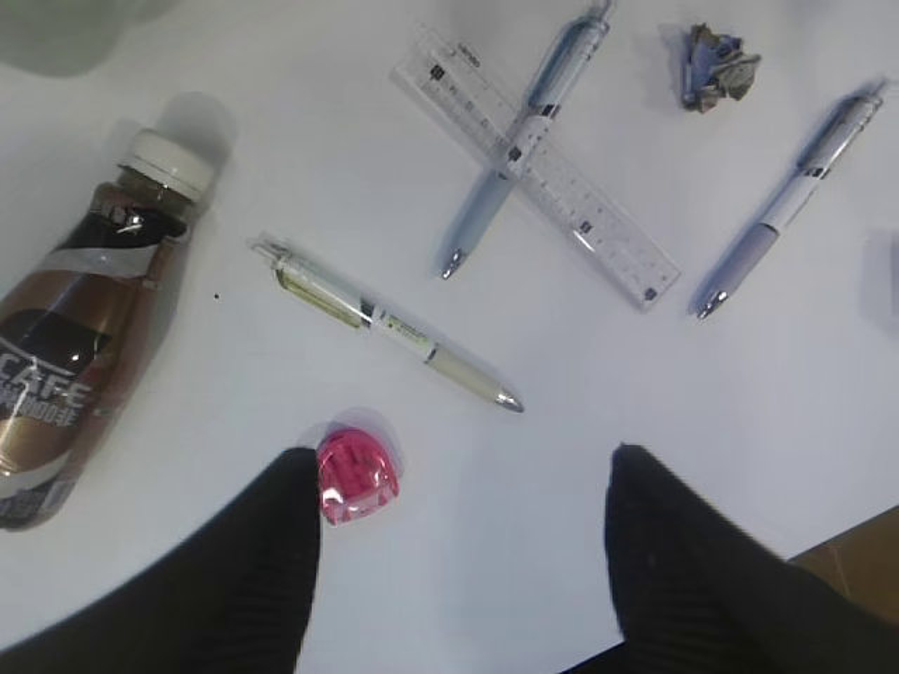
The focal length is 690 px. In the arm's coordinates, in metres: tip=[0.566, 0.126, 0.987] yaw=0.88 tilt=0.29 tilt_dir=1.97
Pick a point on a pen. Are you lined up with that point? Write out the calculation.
Pen: at (386, 323)
Going straight down, the gripper lands at: (398, 330)
Error right in the image ≈ -0.005 m
Error up in the image ≈ 0.003 m
Image right, in the arm's axes = (cos(yaw), sin(yaw)) = (cos(0.88), sin(0.88)) = (0.637, 0.771)
Image up, in the arm's axes = (-sin(yaw), cos(yaw)) = (-0.771, 0.637)
Move = error right × image right + error up × image up = -0.005 × (0.637, 0.771) + 0.003 × (-0.771, 0.637) = (-0.005, -0.002) m
Target = tip + move = (0.566, 0.126) + (-0.005, -0.002) = (0.561, 0.124) m
Distance to move = √((-0.005)² + (-0.002)²) = 0.005 m
Lined up (within 0.02 m)? 0.005 < 0.02, so yes
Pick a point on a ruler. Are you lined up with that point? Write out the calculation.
Ruler: at (541, 169)
Going straight down, the gripper lands at: (398, 330)
Error right in the image ≈ 0.067 m
Error up in the image ≈ 0.076 m
Image right, in the arm's axes = (cos(yaw), sin(yaw)) = (cos(0.88), sin(0.88)) = (0.637, 0.771)
Image up, in the arm's axes = (-sin(yaw), cos(yaw)) = (-0.771, 0.637)
Move = error right × image right + error up × image up = 0.067 × (0.637, 0.771) + 0.076 × (-0.771, 0.637) = (-0.016, 0.100) m
Target = tip + move = (0.566, 0.126) + (-0.016, 0.100) = (0.550, 0.226) m
Distance to move = √((-0.016)² + 0.100²) = 0.101 m
Lined up (within 0.02 m)? 0.101 ≥ 0.02, so no
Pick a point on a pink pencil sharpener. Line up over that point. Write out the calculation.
Pink pencil sharpener: at (356, 475)
Going straight down, the gripper lands at: (398, 330)
Error right in the image ≈ -0.020 m
Error up in the image ≈ -0.066 m
Image right, in the arm's axes = (cos(yaw), sin(yaw)) = (cos(0.88), sin(0.88)) = (0.637, 0.771)
Image up, in the arm's axes = (-sin(yaw), cos(yaw)) = (-0.771, 0.637)
Move = error right × image right + error up × image up = -0.020 × (0.637, 0.771) + (-0.066) × (-0.771, 0.637) = (0.038, -0.057) m
Target = tip + move = (0.566, 0.126) + (0.038, -0.057) = (0.604, 0.069) m
Distance to move = √(0.038² + (-0.057)²) = 0.069 m
Lined up before moving (within 0.02 m)? 0.069 ≥ 0.02, so no
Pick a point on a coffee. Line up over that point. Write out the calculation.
Coffee: at (84, 365)
Going straight down, the gripper lands at: (398, 330)
Error right in the image ≈ -0.121 m
Error up in the image ≈ -0.006 m
Image right, in the arm's axes = (cos(yaw), sin(yaw)) = (cos(0.88), sin(0.88)) = (0.637, 0.771)
Image up, in the arm's axes = (-sin(yaw), cos(yaw)) = (-0.771, 0.637)
Move = error right × image right + error up × image up = -0.121 × (0.637, 0.771) + (-0.006) × (-0.771, 0.637) = (-0.072, -0.097) m
Target = tip + move = (0.566, 0.126) + (-0.072, -0.097) = (0.494, 0.029) m
Distance to move = √((-0.072)² + (-0.097)²) = 0.121 m
Lined up before moving (within 0.02 m)? 0.121 ≥ 0.02, so no
